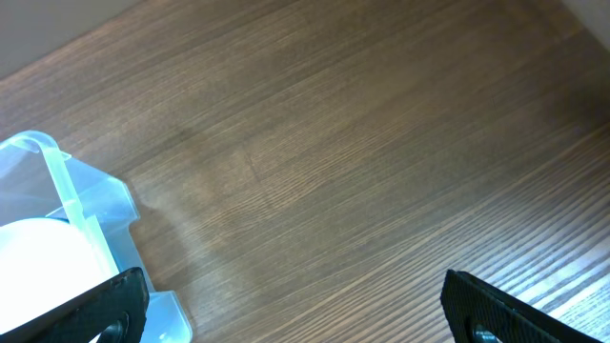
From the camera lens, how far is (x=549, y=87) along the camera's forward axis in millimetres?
402

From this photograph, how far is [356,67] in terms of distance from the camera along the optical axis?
42.6 cm

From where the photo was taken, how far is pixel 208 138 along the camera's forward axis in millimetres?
418

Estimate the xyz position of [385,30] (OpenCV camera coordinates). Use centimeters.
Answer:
(11.8, -19.7, 43.5)

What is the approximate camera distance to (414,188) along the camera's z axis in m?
0.385

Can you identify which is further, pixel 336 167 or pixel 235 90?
pixel 235 90

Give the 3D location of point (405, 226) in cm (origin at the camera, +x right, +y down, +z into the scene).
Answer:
(12.6, 6.8, 37.7)

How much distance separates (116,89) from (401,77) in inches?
15.88

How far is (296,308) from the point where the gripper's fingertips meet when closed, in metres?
0.299

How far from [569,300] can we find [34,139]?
582 mm

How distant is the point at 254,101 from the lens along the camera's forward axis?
425mm

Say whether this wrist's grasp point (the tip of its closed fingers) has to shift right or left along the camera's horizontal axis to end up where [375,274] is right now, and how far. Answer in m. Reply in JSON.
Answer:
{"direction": "right", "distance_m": 0.087}

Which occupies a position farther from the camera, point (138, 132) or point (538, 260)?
point (138, 132)

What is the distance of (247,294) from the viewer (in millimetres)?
372

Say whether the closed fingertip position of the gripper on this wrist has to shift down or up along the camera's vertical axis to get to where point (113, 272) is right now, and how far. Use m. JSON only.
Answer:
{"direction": "down", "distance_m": 0.059}

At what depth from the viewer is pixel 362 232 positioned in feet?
1.242

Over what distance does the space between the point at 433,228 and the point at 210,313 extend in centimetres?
28.8

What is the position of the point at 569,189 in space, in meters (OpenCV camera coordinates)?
(0.326, 0.023, 0.373)

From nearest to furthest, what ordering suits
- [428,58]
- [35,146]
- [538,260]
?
[35,146] < [538,260] < [428,58]

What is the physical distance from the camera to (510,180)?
380 millimetres

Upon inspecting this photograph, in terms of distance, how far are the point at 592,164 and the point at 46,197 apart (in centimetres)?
66.6

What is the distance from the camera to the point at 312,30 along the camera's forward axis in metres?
0.443

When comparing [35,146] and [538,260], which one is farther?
[538,260]

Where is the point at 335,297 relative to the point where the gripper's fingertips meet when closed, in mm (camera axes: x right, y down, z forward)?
(40, 116, 270)

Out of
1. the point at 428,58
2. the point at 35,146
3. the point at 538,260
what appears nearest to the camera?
the point at 35,146

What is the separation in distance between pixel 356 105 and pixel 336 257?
199mm

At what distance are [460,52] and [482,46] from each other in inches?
1.25
